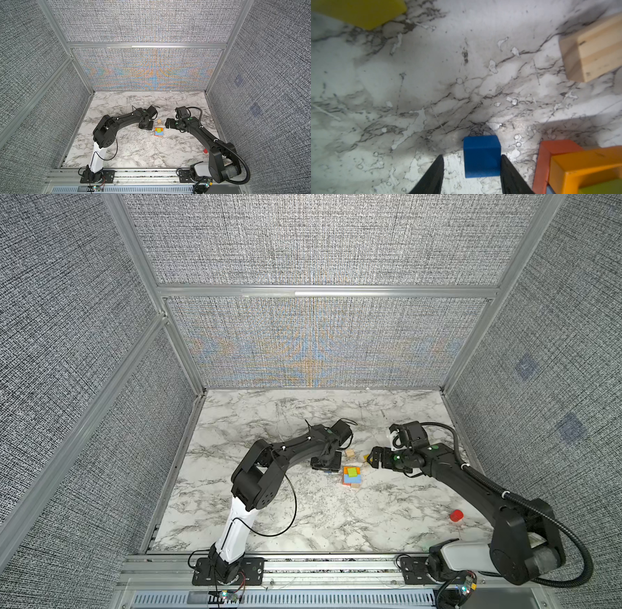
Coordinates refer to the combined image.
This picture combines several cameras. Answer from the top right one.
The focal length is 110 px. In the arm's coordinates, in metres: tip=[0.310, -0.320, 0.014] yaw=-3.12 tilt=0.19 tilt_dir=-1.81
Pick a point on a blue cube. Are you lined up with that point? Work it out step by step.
Blue cube: pixel (482, 156)
Spot straight below the gripper: (470, 162)
Offset right in the image ≈ 0.009 m
Offset up in the image ≈ 0.012 m
Image right, in the arm's axes = (cos(yaw), sin(yaw)) = (cos(-3.12), sin(-3.12)) = (-1.000, -0.022)
Image up, in the arm's axes = (-sin(yaw), cos(yaw)) = (0.022, -1.000)
Move = offset right * image right + offset up * image up = 0.009 * (-1.000, -0.022) + 0.012 * (0.022, -1.000) = (-0.009, -0.012) m
Goal = tip + move = (0.310, -0.320) + (-0.009, -0.012) = (0.301, -0.332) m
Length of the move = sqrt((-0.009)^2 + (-0.012)^2) = 0.015 m
Lined up (within 0.02 m)? 0.015 < 0.02, so yes
